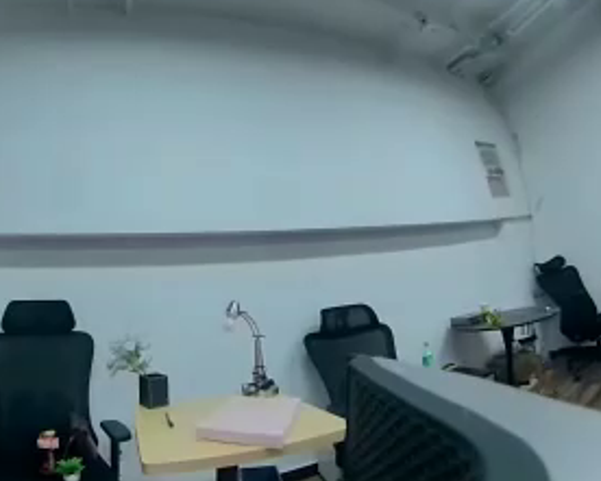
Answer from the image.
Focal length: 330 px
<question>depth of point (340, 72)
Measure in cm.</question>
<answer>245.1</answer>
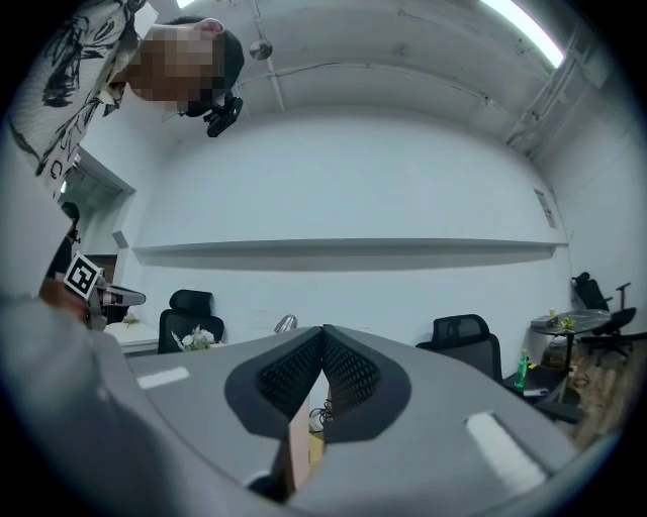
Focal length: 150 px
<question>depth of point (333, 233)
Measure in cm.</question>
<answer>82.1</answer>
